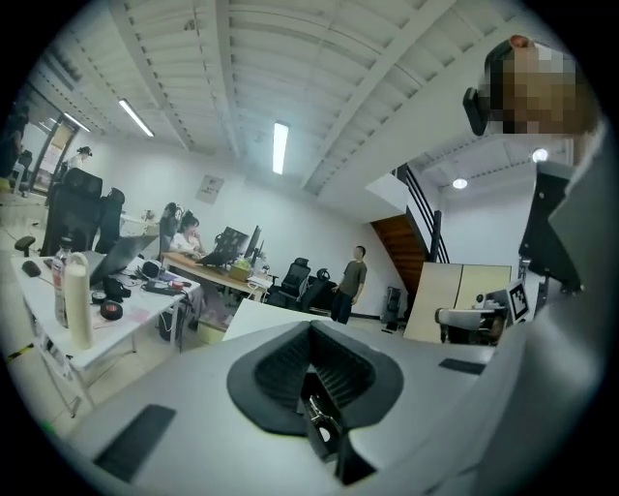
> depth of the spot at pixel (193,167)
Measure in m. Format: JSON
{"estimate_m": 2.863}
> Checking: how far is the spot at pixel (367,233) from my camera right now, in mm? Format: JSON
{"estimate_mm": 4596}
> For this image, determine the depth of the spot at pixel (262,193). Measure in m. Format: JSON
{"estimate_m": 3.533}
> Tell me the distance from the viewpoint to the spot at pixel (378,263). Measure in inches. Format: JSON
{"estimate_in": 186.1}
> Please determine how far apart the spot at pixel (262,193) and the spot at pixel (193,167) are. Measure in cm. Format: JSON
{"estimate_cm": 197.6}
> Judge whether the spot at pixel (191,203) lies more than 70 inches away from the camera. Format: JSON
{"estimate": true}
